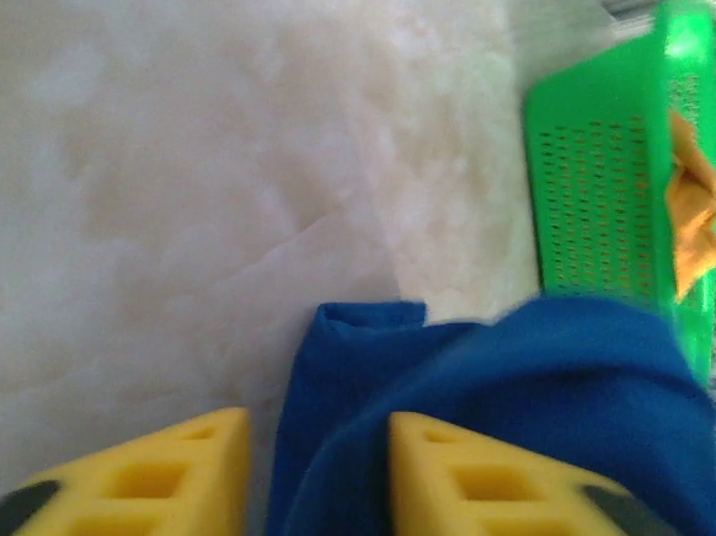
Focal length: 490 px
Q1. If you stood opposite the camera facing the lens, which side is the basket near [599, 169] on, left or right?
Options: right | left
A1. left

Q2. Which way should I slide the crop box to centre the t-shirt near [519, 390], right or left?
Options: left | right
A2. right

